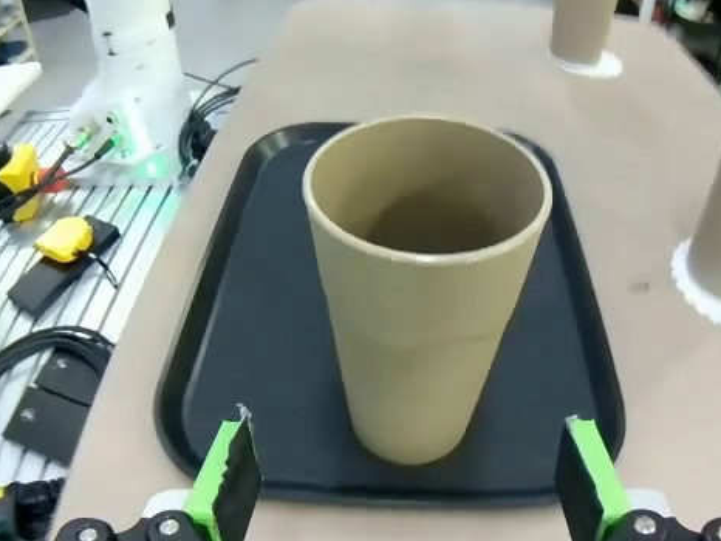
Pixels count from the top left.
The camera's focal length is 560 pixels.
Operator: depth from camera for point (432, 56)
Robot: 25.0 inches.
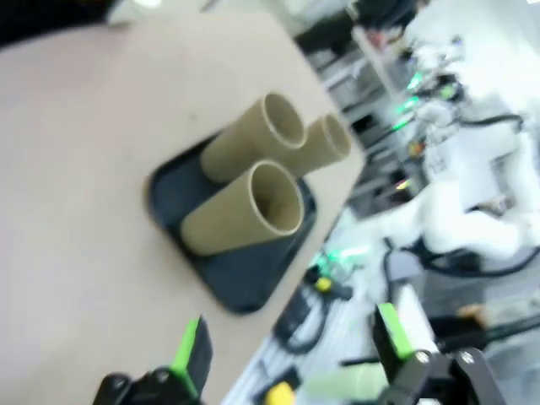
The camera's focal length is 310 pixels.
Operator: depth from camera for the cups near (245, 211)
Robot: 12.6 inches.
